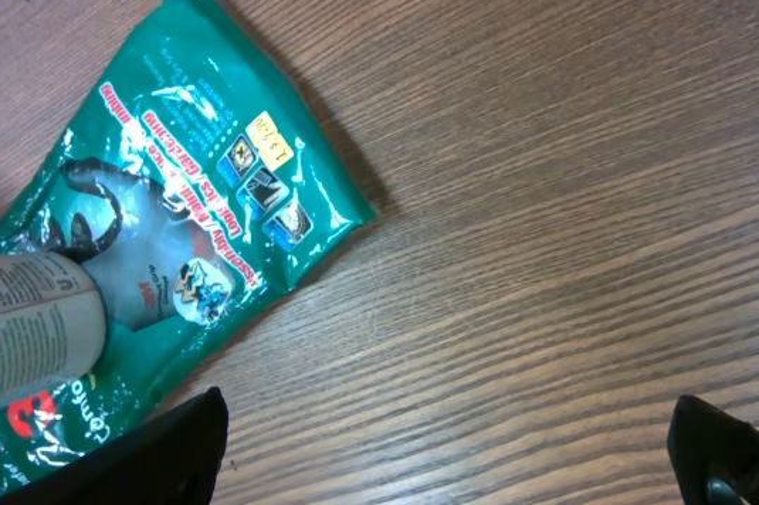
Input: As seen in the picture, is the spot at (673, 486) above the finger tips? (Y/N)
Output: N
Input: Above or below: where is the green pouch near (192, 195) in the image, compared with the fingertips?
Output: above
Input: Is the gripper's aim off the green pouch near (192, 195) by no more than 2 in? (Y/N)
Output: N
